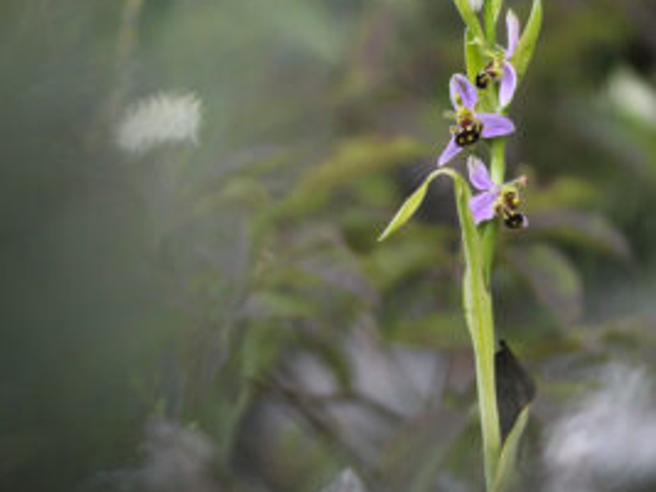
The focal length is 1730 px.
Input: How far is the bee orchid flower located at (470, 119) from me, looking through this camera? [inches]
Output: Around 21.6 inches
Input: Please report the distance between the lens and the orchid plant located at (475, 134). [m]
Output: Around 0.548 meters
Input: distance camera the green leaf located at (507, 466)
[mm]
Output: Around 544 millimeters
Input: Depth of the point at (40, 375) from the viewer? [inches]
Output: Around 19.5 inches
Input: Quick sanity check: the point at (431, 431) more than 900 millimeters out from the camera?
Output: No
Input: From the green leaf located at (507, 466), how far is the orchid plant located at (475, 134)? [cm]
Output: Around 10.5 centimeters
